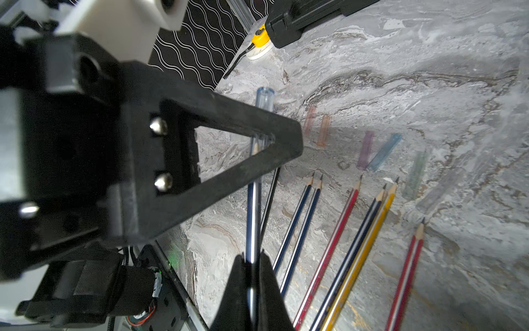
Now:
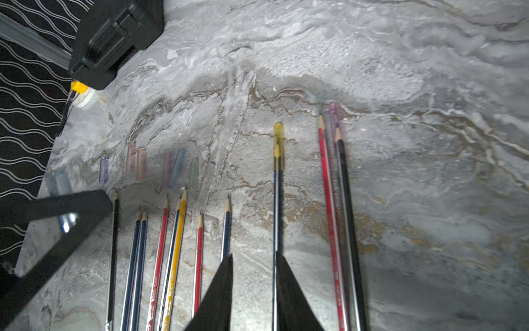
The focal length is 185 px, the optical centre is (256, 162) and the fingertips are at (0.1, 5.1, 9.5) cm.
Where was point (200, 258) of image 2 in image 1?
[411, 276]
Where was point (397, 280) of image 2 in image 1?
out of view
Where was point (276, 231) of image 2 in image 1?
out of view
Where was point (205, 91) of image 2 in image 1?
[456, 75]
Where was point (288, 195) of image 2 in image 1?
out of view
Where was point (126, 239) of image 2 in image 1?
[286, 196]
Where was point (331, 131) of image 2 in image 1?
out of view
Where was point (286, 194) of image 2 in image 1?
out of view
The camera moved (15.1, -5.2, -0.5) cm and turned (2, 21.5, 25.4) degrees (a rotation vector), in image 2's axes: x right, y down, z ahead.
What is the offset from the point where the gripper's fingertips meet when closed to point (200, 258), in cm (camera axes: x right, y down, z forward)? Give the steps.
Match in image 1: (411, 276)
Lens distortion: small
Corrected for the turn = (411, 276) rotated by (-2, -21.5, -25.4) degrees = (346, 210)
Shift in x = 346 − 200 = 146 px
Pixels from centre = 346 − 256 = 90 px
Depth = (focal length × move right − pixels from centre × move ahead) ÷ shift = (185 × 15.1 − 90 × (-0.5)) ÷ 146 = (2793.5 − (-45)) ÷ 146 = 2838.5 ÷ 146 = 19.4 cm
Right of the camera ≈ -5.9 cm
Down from the camera ≈ 9.5 cm
From the fingertips = (right, down, depth) − fingertips = (-5.9, 9.5, 19.4) − (0.1, 5.1, 9.5) = (-6.0, 4.4, 9.9) cm
Is that point where the fingertips would close? no
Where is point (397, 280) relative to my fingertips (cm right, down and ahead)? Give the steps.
Match in image 1: out of view, so can't triangulate
Depth by eye ≈ 12.4 cm
Right of the camera ≈ 9.5 cm
Down from the camera ≈ 7.4 cm
From the fingertips = (right, down, depth) − fingertips = (9.5, 7.4, 12.4) − (0.1, 5.1, 9.5) = (9.4, 2.3, 2.9) cm
Is that point where the fingertips would close? no
